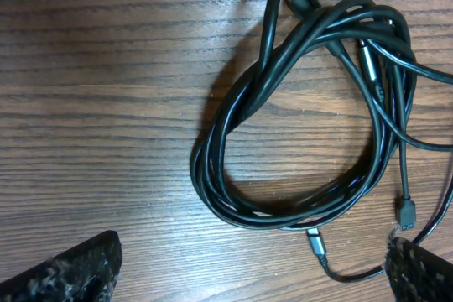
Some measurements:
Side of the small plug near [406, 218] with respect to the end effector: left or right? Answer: right
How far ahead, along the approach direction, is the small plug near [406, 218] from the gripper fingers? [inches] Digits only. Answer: 4.3
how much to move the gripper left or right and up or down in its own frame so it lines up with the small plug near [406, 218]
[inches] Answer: 4.9 to the right; 3.1 down
